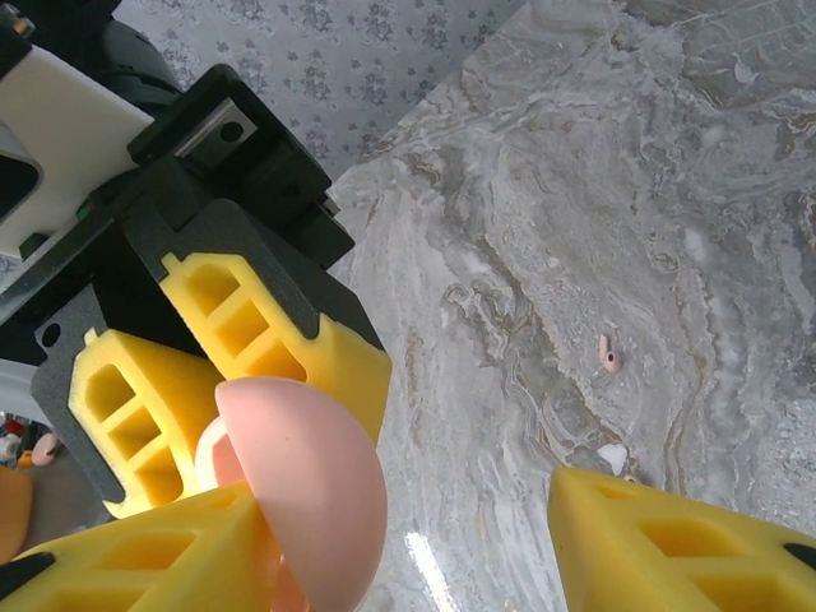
To centre the small pink earbud at (607, 352) in the frame, would a right or left pan of the camera help?
right
For the longest reach from an image edge to the pale fleck at (615, 455), should the arm enter from the right or left edge?
left
Which side of the pale fleck at (615, 455) is its far side from the gripper, left or right, as the camera sees it?
right
